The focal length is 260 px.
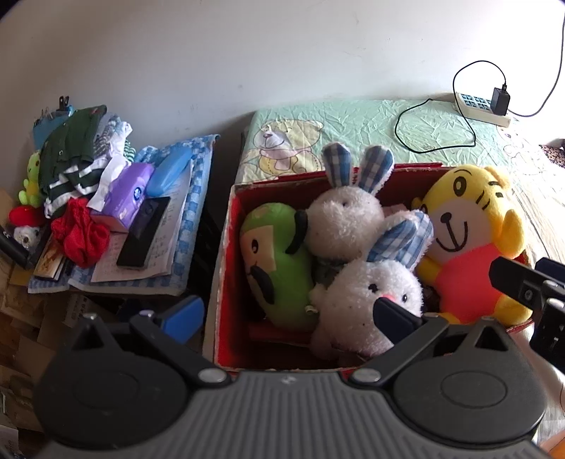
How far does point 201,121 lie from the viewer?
65.5 centimetres

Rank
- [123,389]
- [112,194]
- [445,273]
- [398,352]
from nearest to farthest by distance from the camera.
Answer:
[123,389], [398,352], [445,273], [112,194]

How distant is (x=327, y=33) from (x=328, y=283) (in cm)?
54.7

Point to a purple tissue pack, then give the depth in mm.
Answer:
[126,194], 442 mm

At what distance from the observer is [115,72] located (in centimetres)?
48.4

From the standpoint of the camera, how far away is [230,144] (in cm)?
72.3

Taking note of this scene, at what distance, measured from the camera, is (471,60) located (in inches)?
17.65

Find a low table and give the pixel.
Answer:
[198, 197]

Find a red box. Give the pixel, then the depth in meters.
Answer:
(225, 247), 0.229 meters

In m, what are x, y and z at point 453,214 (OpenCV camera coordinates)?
(0.151, -0.019, 0.210)

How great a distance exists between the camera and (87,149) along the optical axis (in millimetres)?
418

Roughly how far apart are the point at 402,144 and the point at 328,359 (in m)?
0.43

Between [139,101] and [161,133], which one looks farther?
[161,133]

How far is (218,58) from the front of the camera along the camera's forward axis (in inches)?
19.96

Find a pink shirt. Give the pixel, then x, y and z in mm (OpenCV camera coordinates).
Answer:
(468, 282), at (162, 44, 198)

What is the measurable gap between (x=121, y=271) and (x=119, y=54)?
0.55 metres

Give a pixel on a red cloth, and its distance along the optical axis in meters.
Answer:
[83,236], 0.411 meters

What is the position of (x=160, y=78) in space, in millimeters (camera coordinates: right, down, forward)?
(-338, -404, 529)

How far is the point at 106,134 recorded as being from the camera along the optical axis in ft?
1.54

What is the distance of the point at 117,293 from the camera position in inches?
15.29

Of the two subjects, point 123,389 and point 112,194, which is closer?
point 123,389

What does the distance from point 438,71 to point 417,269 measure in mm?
572
